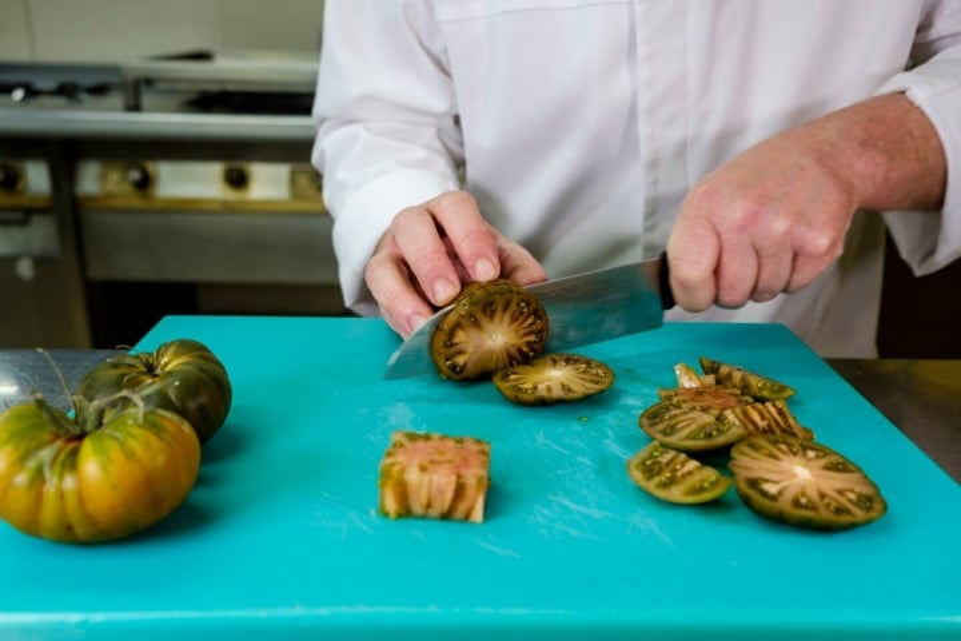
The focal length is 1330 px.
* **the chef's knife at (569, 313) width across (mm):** 47
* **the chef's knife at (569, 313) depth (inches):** 35.3
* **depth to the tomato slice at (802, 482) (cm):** 71.2
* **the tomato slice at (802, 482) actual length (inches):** 3.4
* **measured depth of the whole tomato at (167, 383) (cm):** 74.6
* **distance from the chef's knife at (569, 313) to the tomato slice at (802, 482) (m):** 0.235
